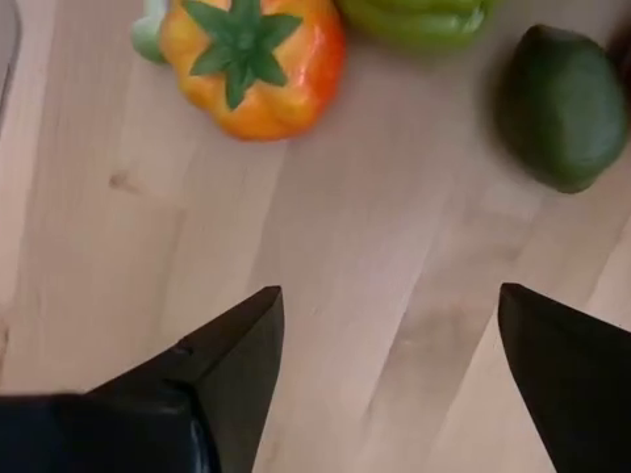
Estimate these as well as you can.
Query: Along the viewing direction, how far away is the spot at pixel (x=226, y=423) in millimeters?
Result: Somewhere near 75 mm.
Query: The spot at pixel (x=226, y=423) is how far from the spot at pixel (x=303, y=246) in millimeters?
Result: That's roughly 178 mm.
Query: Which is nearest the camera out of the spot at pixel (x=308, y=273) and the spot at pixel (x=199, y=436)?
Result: Going with the spot at pixel (x=199, y=436).
